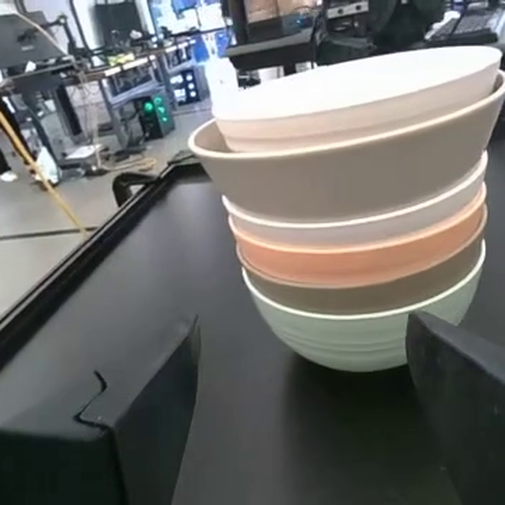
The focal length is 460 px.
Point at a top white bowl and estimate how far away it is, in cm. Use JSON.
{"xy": [359, 84], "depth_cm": 27.7}
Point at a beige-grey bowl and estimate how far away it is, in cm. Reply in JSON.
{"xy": [345, 169], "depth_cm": 19.1}
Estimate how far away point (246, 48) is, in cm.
126.9
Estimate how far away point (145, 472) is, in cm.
7.1
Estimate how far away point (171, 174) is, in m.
0.777
